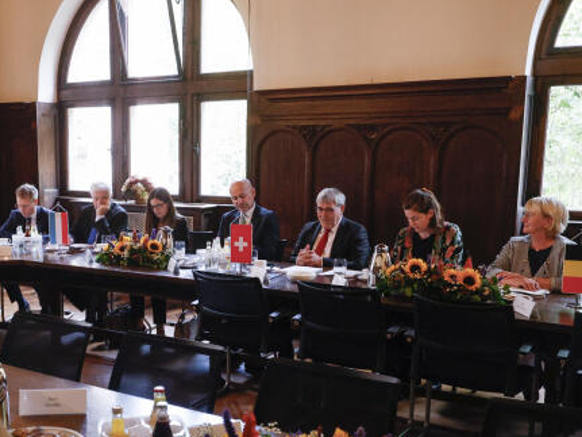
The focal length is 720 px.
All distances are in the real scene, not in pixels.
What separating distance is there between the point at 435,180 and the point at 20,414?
15.9ft

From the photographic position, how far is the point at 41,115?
324 inches

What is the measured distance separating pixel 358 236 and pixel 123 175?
363cm

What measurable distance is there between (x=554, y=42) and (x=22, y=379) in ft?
16.9

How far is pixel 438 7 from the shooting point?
6.34 metres

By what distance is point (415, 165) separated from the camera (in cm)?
649

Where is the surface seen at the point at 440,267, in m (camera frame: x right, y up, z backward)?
(0.74, -0.26, -3.85)

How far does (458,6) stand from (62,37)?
4463mm

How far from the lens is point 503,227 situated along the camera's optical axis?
6.22 meters

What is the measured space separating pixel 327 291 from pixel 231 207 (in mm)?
3528

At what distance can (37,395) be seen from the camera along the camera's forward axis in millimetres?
2201

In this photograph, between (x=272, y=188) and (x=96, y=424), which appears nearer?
(x=96, y=424)

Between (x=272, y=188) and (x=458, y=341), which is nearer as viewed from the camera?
(x=458, y=341)

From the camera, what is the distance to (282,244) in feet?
19.2

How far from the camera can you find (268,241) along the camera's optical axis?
228 inches

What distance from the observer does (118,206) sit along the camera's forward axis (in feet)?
21.0

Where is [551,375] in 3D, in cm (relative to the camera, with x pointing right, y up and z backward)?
(135, -85, -404)

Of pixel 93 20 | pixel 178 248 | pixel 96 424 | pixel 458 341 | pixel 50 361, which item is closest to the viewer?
pixel 96 424

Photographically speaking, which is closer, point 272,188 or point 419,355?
point 419,355

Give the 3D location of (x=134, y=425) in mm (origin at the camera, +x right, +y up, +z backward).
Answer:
(-442, -581, -1925)

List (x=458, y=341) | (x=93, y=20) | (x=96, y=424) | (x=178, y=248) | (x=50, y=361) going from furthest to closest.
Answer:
(x=93, y=20), (x=178, y=248), (x=458, y=341), (x=50, y=361), (x=96, y=424)

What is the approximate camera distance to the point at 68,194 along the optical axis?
8.47 meters

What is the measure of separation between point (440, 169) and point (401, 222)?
55cm
